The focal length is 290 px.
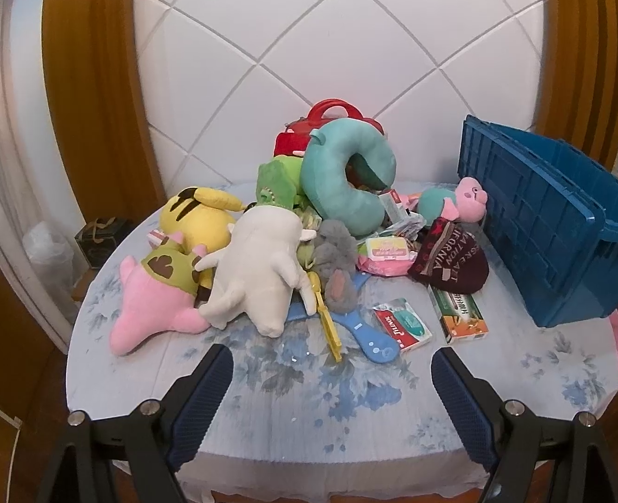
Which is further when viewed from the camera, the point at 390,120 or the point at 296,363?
the point at 390,120

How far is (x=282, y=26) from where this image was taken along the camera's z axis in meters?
0.686

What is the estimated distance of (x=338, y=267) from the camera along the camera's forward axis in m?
0.543

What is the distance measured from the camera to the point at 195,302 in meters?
0.554

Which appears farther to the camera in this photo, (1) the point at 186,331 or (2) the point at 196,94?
(2) the point at 196,94

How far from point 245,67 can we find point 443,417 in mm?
1036

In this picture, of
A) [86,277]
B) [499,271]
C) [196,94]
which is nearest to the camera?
[499,271]

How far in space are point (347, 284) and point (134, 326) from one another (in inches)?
16.19

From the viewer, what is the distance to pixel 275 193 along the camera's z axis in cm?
63.4

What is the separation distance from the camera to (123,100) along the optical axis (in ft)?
2.336

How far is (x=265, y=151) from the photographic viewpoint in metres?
0.960

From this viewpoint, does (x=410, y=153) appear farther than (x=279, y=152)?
Yes

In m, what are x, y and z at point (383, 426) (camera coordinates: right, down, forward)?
(0.105, 0.251, 0.346)

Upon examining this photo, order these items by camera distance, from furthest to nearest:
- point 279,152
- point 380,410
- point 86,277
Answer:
point 86,277 > point 279,152 > point 380,410

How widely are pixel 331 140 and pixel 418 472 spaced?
633mm

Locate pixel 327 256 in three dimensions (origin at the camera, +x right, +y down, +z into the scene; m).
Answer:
(0.035, 0.009, 0.541)

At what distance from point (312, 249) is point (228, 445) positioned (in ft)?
1.244

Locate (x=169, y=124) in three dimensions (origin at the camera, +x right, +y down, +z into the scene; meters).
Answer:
(-0.515, -0.470, 0.887)

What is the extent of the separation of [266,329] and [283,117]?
718mm

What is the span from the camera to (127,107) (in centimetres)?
73.0

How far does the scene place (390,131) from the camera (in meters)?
0.889

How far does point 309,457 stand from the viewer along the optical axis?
319mm

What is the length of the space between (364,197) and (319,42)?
22.10 inches
